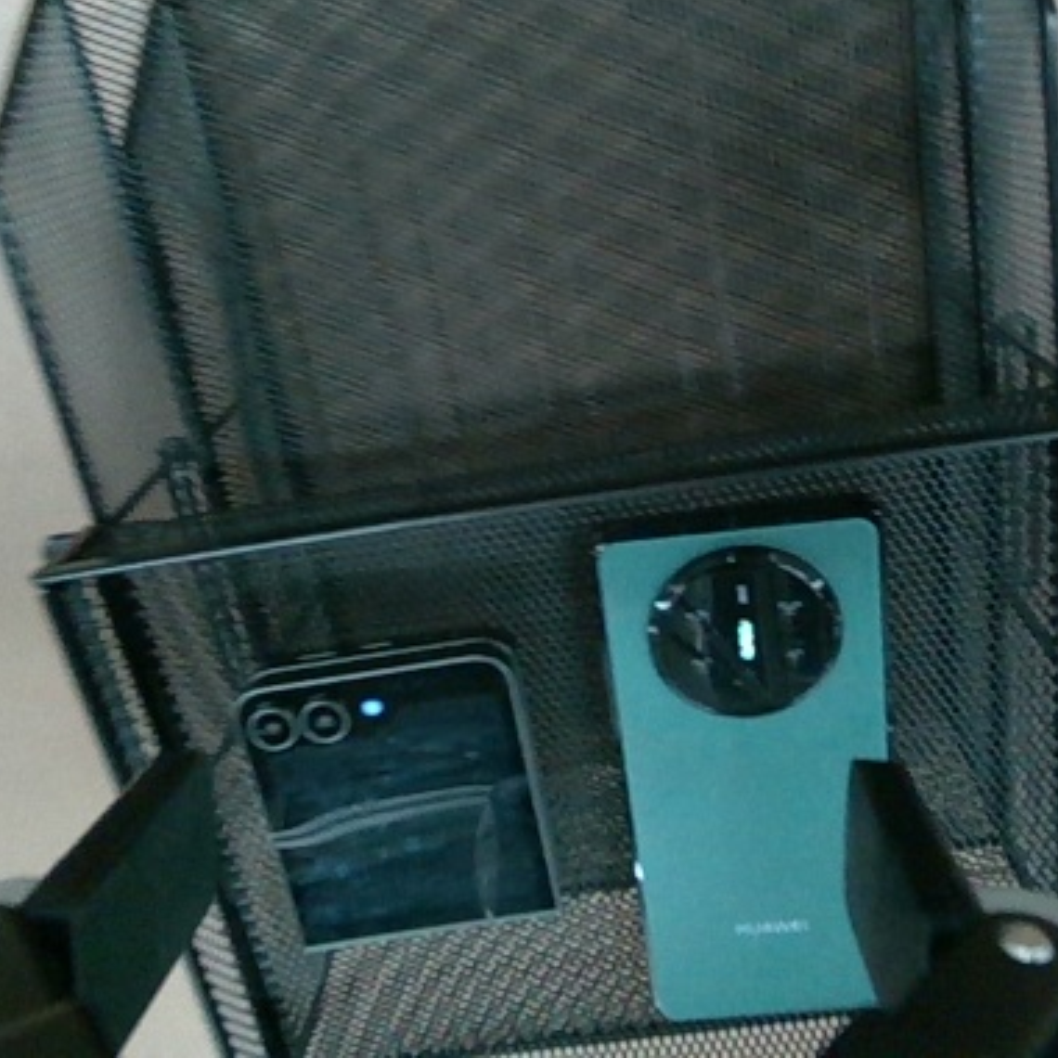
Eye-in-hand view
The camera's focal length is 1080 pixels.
Operator: Is the width of the black phone located at (x=396, y=797) over 1.2 in?
Robot: Yep.
Operator: To get to the black phone located at (x=396, y=797) in this view, which way must the green phone located at (x=758, y=797) slide, left or right?
Robot: Left.
Operator: The basket located at (x=552, y=143) is the target. Which way does the green phone located at (x=758, y=797) have to move in the image to reach it, right or left?
Robot: Left.
Operator: To get to the green phone located at (x=758, y=797), does the basket located at (x=552, y=143) need to travel up or down in the frame?
Robot: Down.
Operator: Picture-wise, does getting the black phone located at (x=396, y=797) to the basket located at (x=552, y=143) require moving it down or up?
Robot: Up.
